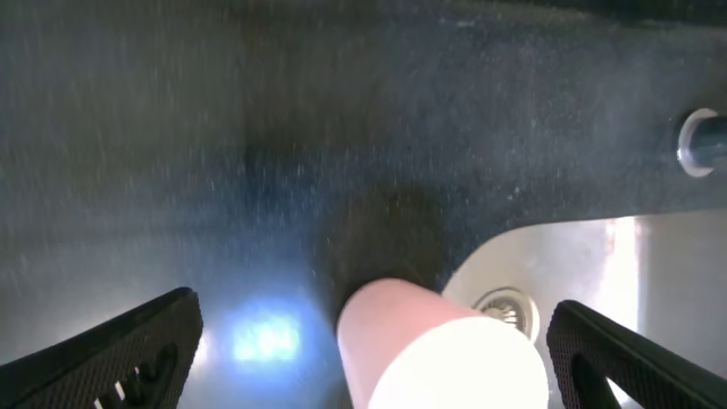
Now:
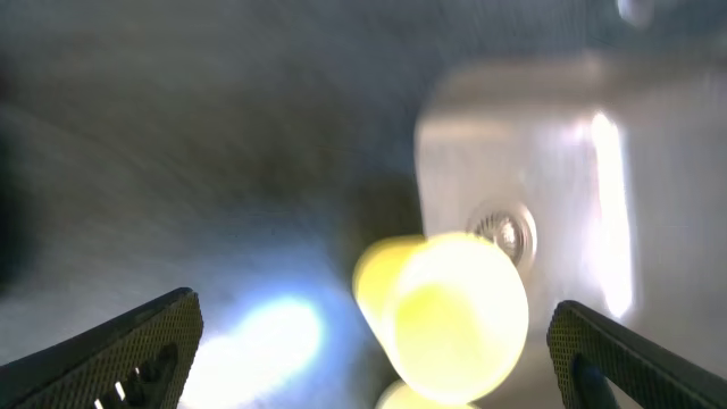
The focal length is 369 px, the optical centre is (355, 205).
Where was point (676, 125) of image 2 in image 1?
[713, 280]
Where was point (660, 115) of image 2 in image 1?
[699, 270]
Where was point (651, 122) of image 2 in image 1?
[688, 278]
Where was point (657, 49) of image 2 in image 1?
[709, 197]
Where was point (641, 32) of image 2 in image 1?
[697, 179]
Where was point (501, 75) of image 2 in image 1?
[537, 239]
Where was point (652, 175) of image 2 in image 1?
[678, 336]
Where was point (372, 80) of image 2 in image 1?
[391, 255]
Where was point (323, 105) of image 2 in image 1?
[330, 288]
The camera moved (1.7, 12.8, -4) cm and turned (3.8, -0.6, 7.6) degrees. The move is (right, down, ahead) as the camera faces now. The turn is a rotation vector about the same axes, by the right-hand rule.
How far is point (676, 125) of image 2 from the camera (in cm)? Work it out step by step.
In image 1: (713, 280)
Lens distortion: small
Without the rotation = (713, 280) rotated by (-3.8, 0.6, -7.6) degrees = (733, 257)
Parallax in y = 257 - 125 = 132 px
Pixels from centre = 257 - 205 = 52 px
Depth = (focal length * move down - pixels from centre * move ahead) / parallax = (369 * 12.8 - 52 * (-4)) / 132 = (4723.2 - (-208)) / 132 = 4931.2 / 132 = 37.4 cm
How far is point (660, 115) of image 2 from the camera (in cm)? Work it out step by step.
In image 1: (699, 270)
Lens distortion: small
Without the rotation = (699, 270) rotated by (-3.8, 0.6, -7.6) degrees = (717, 249)
Parallax in y = 249 - 115 = 134 px
Pixels from centre = 249 - 205 = 44 px
Depth = (focal length * move down - pixels from centre * move ahead) / parallax = (369 * 12.8 - 44 * (-4)) / 134 = (4723.2 - (-176)) / 134 = 4899.2 / 134 = 36.6 cm
